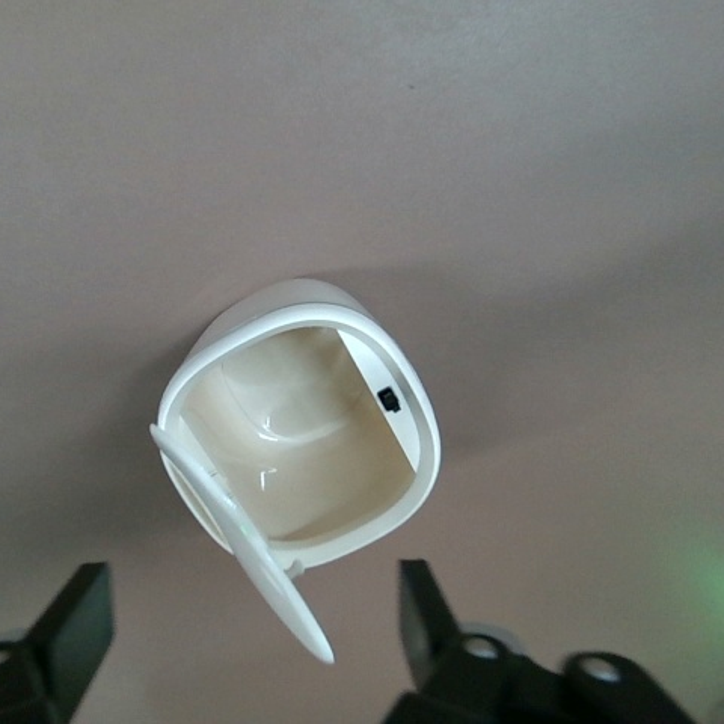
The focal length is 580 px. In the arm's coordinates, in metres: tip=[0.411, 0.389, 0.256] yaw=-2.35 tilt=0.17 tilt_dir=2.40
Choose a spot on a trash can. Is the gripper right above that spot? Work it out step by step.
Trash can: at (305, 438)
Spot straight below the gripper: (279, 333)
Gap right in the image ≈ 0.017 m
Gap up in the image ≈ -0.075 m
Image right, in the arm's axes = (cos(yaw), sin(yaw)) = (cos(-2.35), sin(-2.35)) = (-0.703, -0.711)
Image up, in the arm's axes = (-sin(yaw), cos(yaw)) = (0.711, -0.703)
Move = gap right × image right + gap up × image up = 0.017 × (-0.703, -0.711) + (-0.075) × (0.711, -0.703) = (-0.065, 0.041) m
Goal = tip + move = (0.411, 0.389) + (-0.065, 0.041) = (0.346, 0.430) m
Distance to move = √((-0.065)² + 0.041²) = 0.077 m
Lined up (within 0.02 m)? 0.077 ≥ 0.02, so no
